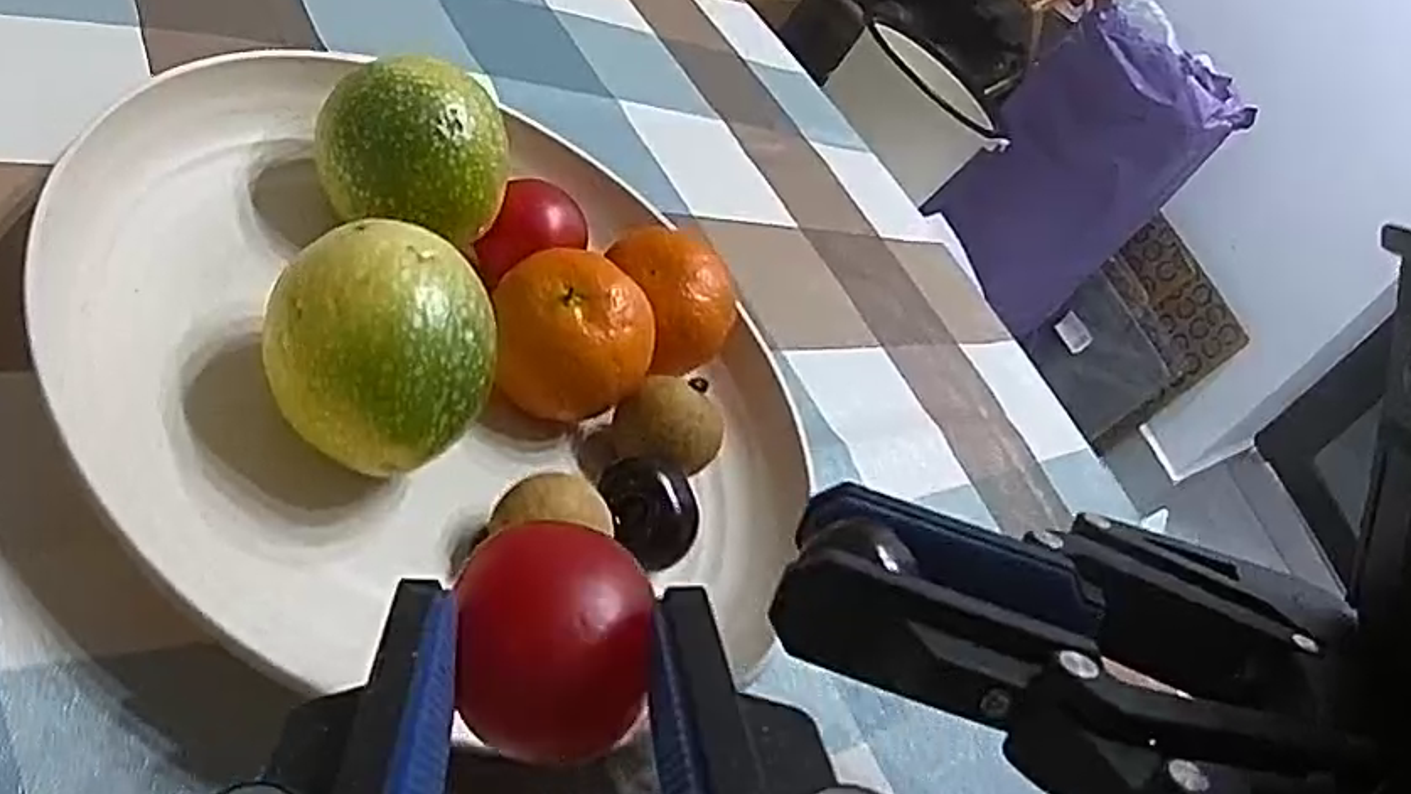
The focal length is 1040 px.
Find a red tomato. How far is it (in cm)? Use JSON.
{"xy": [552, 666], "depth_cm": 13.7}
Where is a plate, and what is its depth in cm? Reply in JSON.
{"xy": [110, 371], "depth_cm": 23.5}
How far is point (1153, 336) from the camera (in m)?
1.663
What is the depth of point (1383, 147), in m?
1.375
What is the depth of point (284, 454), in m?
0.251
